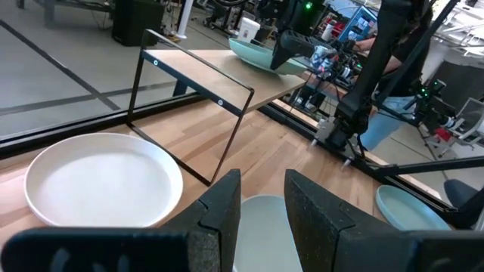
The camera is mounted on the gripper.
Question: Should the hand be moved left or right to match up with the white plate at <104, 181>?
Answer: Left for the white plate at <104, 181>.

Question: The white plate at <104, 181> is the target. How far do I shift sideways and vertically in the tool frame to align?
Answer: The gripper should go 20.6 cm left and 11.9 cm down.

